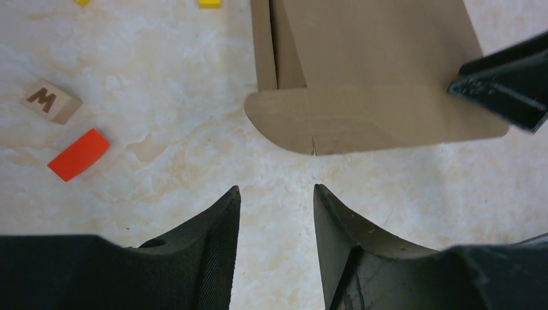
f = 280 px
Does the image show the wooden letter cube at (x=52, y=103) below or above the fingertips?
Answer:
The wooden letter cube at (x=52, y=103) appears above the fingertips in the image.
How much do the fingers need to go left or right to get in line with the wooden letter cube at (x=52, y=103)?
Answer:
That's 8.4 inches to the left.
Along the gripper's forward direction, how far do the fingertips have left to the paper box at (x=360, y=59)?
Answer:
6.3 inches along the approach axis.
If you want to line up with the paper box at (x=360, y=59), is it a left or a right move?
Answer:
I'd say right.
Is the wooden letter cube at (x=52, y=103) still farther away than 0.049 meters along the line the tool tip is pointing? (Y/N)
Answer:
Y
